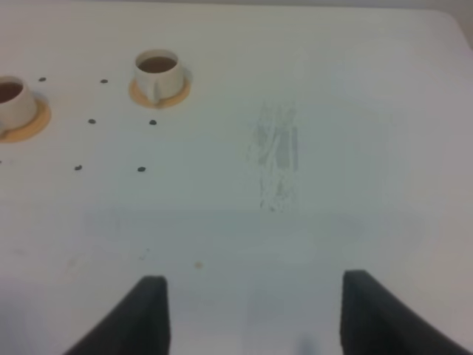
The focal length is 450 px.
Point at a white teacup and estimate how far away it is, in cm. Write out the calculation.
Position in the image: (158, 66)
Opposite edges: (151, 50), (167, 98)
Apparent size = sqrt((167 - 151)^2 + (98 - 50)^2) = 51 px
Real size: about 6.1 cm
Distance from the camera = focal length * real size / apparent size = 450 * 6.1 / 51 = 53.8 cm
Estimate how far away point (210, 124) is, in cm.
51.5
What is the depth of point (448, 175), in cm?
46.2
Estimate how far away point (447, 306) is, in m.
0.368
